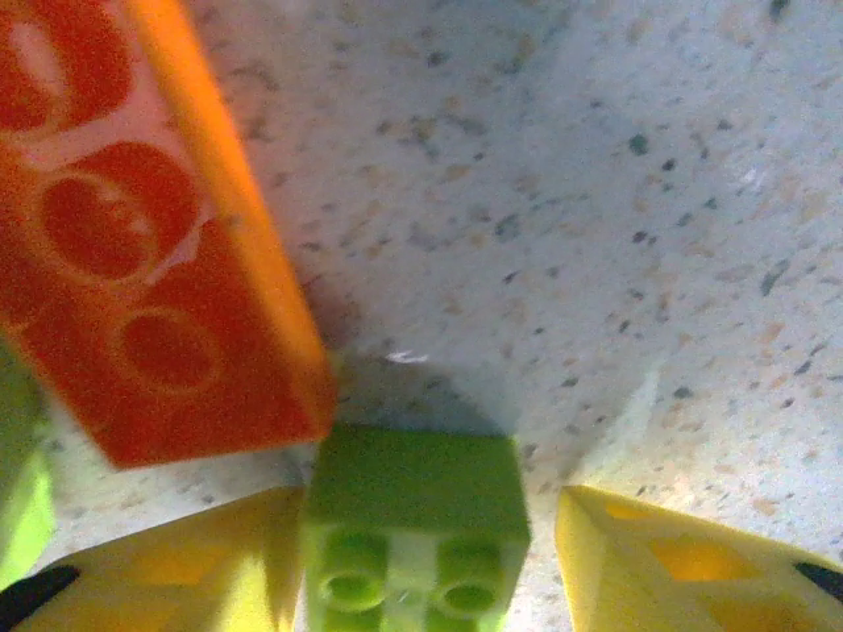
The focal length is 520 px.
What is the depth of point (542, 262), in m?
0.07
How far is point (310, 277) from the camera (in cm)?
7.0
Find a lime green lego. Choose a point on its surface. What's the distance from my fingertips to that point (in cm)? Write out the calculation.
Where the fingertips would meet: at (431, 512), depth ~ 9.3 cm
Lime green lego: at (416, 529), depth ~ 6.8 cm
Ahead = object depth - fingertip depth = 6.8 - 9.3 = -2.5 cm
Right of the fingertips ~ -0.2 cm
Down from the fingertips ~ -0.7 cm
Distance = sqrt(ahead**2 + right**2 + down**2) = sqrt((-2.5)**2 + (-0.2)**2 + (-0.7)**2) = 2.6 cm
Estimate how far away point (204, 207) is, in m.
0.05
